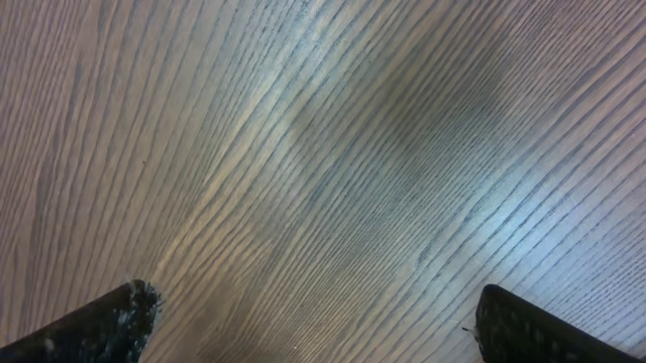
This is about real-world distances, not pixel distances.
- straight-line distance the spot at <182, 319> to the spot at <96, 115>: 19.2 centimetres
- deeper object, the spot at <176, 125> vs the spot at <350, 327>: the spot at <350, 327>
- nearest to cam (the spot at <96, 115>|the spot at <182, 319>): the spot at <96, 115>
